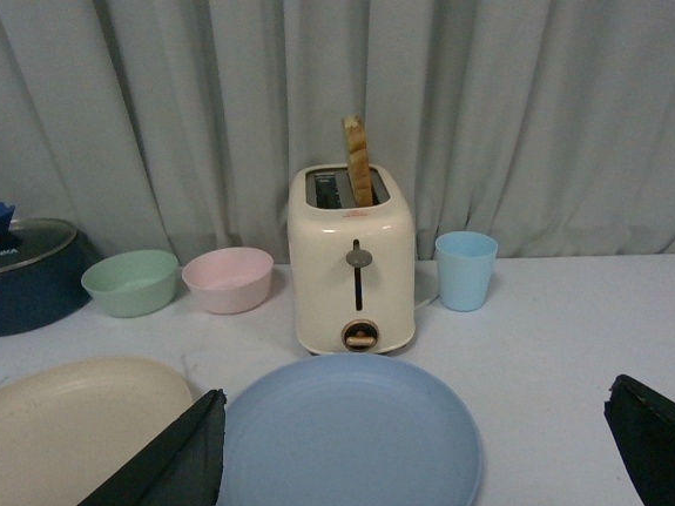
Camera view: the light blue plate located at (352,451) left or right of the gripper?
left
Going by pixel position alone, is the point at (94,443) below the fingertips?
yes
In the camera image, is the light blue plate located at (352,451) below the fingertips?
yes
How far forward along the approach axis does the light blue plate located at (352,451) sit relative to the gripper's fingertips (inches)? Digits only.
8
